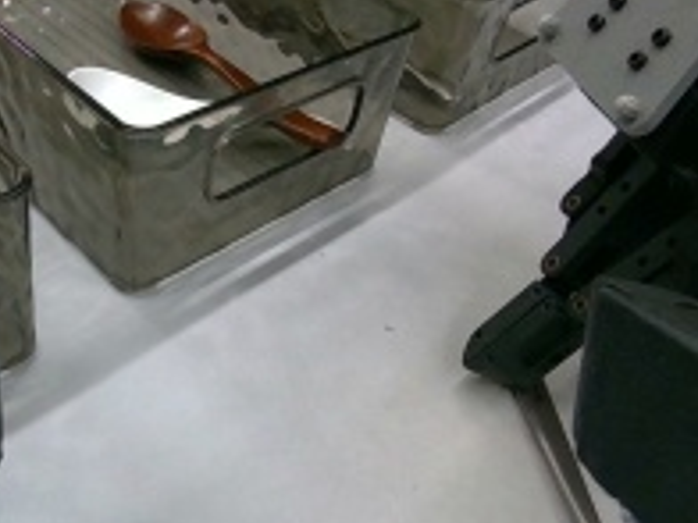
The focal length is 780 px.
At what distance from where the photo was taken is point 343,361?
29.0 cm

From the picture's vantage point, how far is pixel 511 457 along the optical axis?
27.6 centimetres

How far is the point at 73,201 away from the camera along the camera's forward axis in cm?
28.2

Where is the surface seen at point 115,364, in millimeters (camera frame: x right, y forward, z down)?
(-82, 264, 37)

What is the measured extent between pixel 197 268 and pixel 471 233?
5.08 inches

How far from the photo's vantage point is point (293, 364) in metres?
0.283

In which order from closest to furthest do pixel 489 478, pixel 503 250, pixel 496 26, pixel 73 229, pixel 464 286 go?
pixel 489 478 < pixel 73 229 < pixel 464 286 < pixel 503 250 < pixel 496 26

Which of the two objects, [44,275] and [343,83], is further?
[343,83]

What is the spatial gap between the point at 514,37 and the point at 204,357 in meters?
0.254

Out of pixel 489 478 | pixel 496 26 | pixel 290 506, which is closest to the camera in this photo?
pixel 290 506

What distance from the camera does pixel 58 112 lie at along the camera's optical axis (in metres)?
0.261

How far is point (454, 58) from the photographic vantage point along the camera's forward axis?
0.386 meters

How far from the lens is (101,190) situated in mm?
264

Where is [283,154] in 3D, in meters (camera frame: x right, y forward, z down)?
(-0.032, 0.367, -0.050)

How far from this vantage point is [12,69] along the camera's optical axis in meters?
0.271

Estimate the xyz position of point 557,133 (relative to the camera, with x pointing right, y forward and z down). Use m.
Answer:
(0.111, 0.442, -0.069)

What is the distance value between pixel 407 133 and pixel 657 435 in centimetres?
33.5

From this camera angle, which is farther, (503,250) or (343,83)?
(503,250)

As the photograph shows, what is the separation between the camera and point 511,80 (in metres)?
0.455

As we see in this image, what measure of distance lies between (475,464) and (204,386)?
0.314 feet

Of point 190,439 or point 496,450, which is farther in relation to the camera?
point 496,450

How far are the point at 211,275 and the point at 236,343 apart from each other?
0.117 feet

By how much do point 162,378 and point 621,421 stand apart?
7.87 inches
